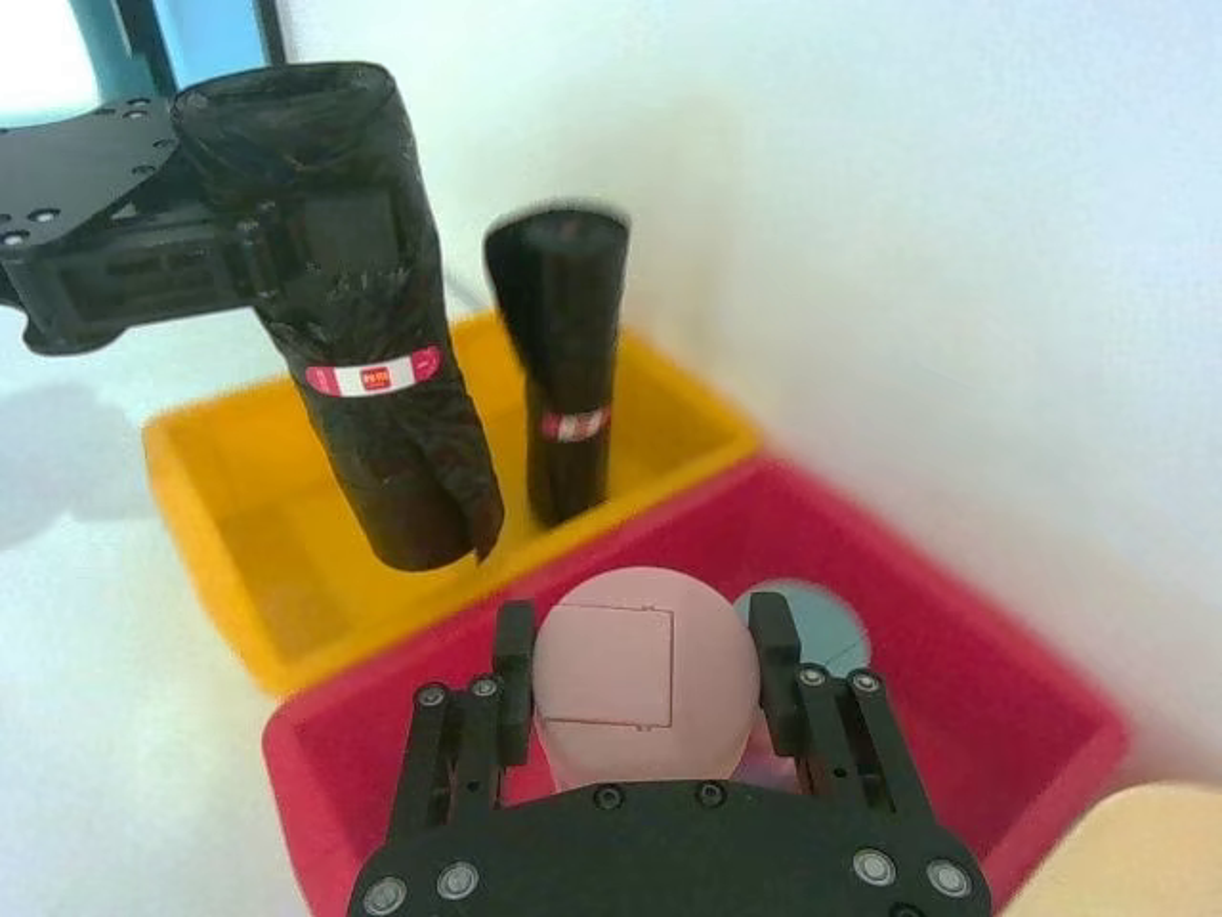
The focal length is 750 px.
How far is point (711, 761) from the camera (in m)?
0.145
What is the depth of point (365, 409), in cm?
21.0
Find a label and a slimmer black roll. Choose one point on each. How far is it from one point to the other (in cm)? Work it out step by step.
Label: pixel (388, 377), depth ≈ 20.5 cm
Slimmer black roll: pixel (308, 144), depth ≈ 16.2 cm
Difference in the image plane ≈ 4.6 cm
Depth difference = 20.5 − 16.2 = 4.3 cm
Distance = √(difference in the image plane² + depth difference²) = √(4.6² + 4.3²) = 6.3 cm
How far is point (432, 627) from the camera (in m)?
0.265
